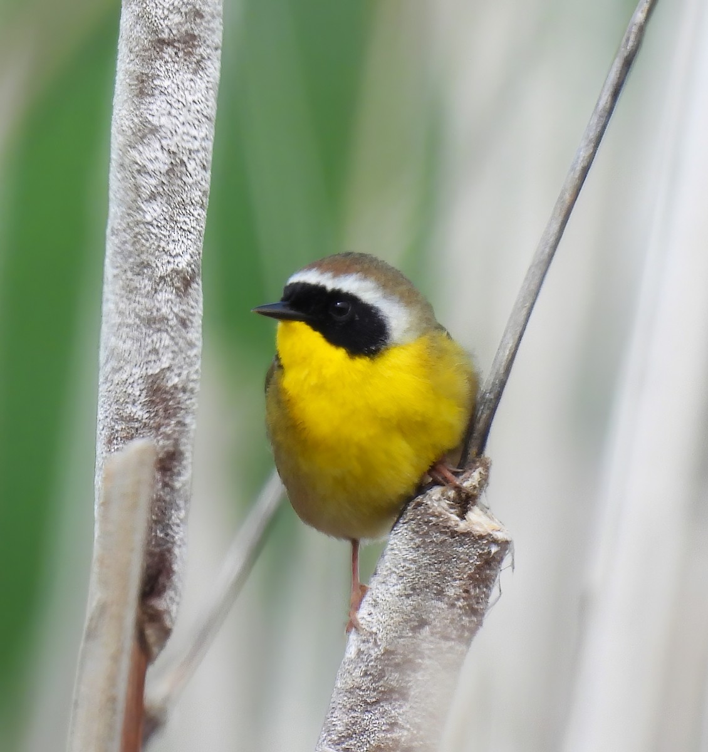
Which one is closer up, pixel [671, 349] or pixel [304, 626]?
The nearer one is pixel [671, 349].
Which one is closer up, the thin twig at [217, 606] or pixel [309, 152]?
The nearer one is the thin twig at [217, 606].
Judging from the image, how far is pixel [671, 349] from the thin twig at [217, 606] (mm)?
approx 98 mm
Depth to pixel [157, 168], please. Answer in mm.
Looks like 210 mm.
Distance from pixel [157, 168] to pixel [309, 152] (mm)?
My estimate is 101 mm.
